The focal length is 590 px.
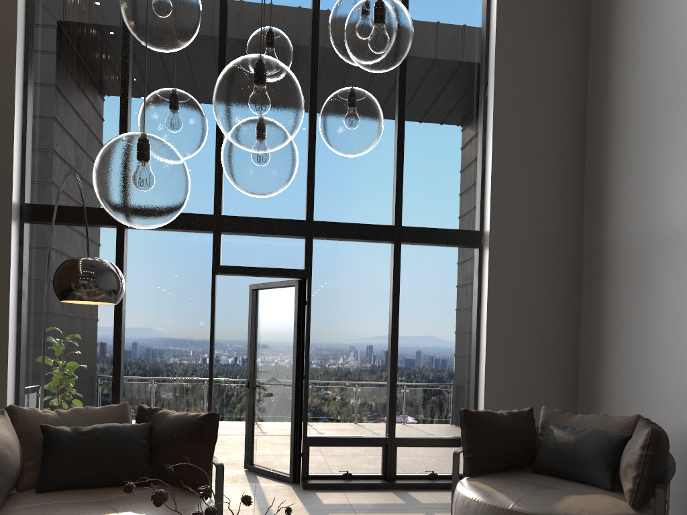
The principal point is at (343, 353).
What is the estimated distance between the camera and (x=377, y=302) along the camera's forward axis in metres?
5.76

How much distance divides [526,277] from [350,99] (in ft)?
13.3

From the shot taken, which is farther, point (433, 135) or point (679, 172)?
point (433, 135)

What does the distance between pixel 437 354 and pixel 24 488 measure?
3.76 metres

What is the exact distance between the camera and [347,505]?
4906 mm

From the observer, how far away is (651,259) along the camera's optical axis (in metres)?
4.72

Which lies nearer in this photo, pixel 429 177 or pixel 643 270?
pixel 643 270

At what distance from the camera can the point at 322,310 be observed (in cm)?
568

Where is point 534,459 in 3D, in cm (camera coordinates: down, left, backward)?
(84, -150, -463)

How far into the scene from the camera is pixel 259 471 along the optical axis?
19.7 ft

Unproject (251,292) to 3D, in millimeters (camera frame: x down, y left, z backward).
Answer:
(-637, 973, -6193)

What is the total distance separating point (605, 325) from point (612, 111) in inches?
76.5

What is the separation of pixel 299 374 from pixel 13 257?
2.71m

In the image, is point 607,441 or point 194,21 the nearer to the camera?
point 194,21

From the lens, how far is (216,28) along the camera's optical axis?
5518mm

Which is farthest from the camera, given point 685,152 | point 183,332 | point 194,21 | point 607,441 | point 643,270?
point 183,332

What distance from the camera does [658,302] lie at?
463 cm

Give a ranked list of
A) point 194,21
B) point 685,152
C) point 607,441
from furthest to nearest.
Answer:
point 685,152, point 607,441, point 194,21

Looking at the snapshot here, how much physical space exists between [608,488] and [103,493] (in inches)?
127

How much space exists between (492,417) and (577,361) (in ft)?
5.83

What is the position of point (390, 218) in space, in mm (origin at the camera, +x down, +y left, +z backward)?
(-1318, -458, -5768)

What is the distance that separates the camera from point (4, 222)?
503cm

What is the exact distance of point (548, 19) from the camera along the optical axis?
5.69 metres
